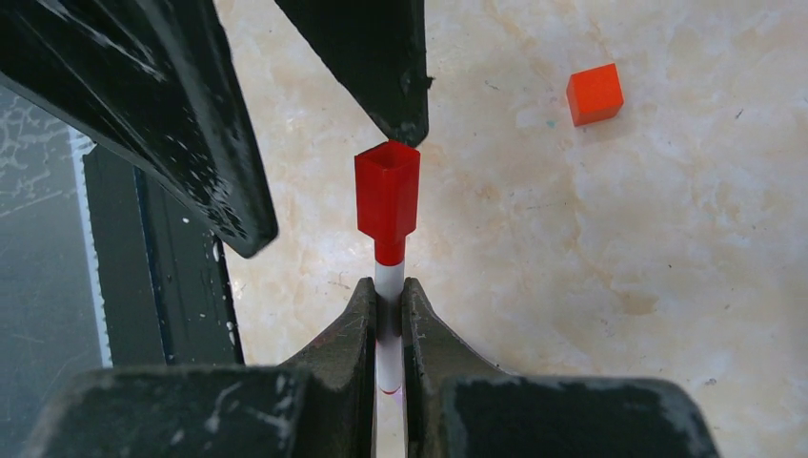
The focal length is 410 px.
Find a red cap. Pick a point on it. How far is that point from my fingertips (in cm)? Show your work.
Where the fingertips would meet: pixel (393, 288), depth ~ 14.9 cm
Red cap: pixel (388, 164), depth ~ 9.9 cm
Ahead = object depth - fingertip depth = 9.9 - 14.9 = -5.0 cm
Right of the fingertips ~ 0.0 cm
Down from the fingertips ~ -3.7 cm
Total distance = sqrt(ahead**2 + right**2 + down**2) = sqrt((-5.0)**2 + 0.0**2 + (-3.7)**2) = 6.2 cm
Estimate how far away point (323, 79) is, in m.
0.311
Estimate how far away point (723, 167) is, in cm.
24.0
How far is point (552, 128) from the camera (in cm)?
26.6
